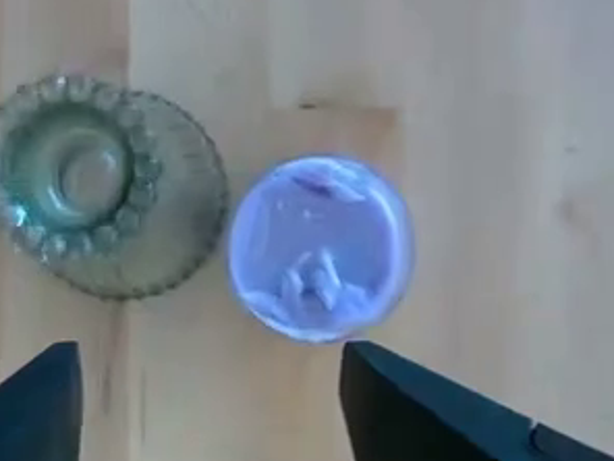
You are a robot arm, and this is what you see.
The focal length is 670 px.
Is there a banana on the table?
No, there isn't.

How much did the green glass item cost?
The photo can't tell me what it cost.

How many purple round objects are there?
Just one.

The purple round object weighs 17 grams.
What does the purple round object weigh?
The purple round object weighs 17 grams.

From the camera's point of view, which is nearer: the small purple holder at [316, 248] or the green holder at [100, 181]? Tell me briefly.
The green holder.

